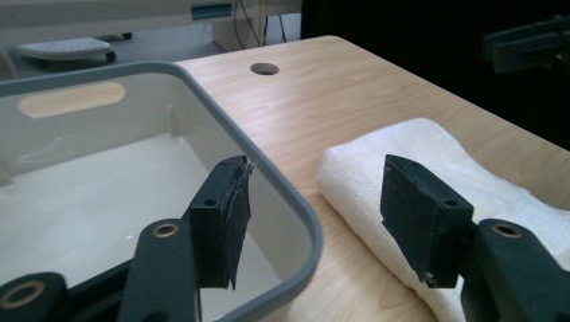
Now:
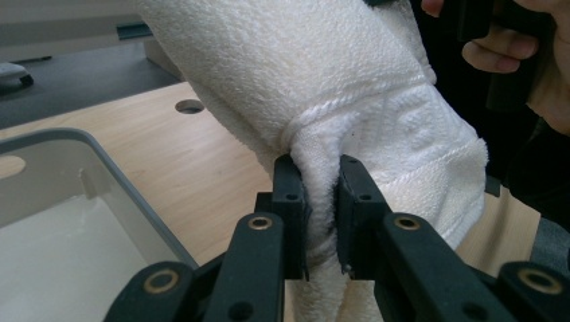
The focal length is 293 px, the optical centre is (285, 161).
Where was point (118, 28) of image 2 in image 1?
[193, 8]
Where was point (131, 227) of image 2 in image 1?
[213, 162]
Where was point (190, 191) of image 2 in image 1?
[265, 142]
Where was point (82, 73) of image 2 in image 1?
[156, 52]
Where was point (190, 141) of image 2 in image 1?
[265, 99]
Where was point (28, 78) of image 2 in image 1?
[112, 54]
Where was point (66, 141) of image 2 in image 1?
[160, 75]
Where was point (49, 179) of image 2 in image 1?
[141, 112]
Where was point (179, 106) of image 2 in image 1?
[253, 68]
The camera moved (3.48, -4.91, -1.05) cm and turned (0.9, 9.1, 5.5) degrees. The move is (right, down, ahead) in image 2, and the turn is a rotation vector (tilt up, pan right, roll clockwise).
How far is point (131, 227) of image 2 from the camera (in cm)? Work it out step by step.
In image 1: (213, 162)
Lens distortion: small
Without the rotation = (213, 162) rotated by (-0.9, -9.1, -5.5) degrees = (162, 176)
Shift in y = 176 − 227 = -51 px
Pixels from centre = 176 − 161 = 15 px
Depth = (focal length × move down − pixels from centre × move ahead) / shift = (293 × (-4.91) − 15 × (-1.05)) / (-51) = (-1438.63 − (-15.75)) / (-51) = -1422.88 / (-51) = 27.9 cm
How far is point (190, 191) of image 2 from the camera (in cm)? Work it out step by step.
In image 1: (265, 142)
Lens distortion: small
Without the rotation = (265, 142) rotated by (-0.9, -9.1, -5.5) degrees = (216, 151)
Shift in y = 151 − 191 = -40 px
Pixels from centre = 151 − 161 = -10 px
Depth = (focal length × move down − pixels from centre × move ahead) / shift = (293 × (-4.91) − (-10) × (-1.05)) / (-40) = (-1438.63 − 10.5) / (-40) = -1449.13 / (-40) = 36.2 cm
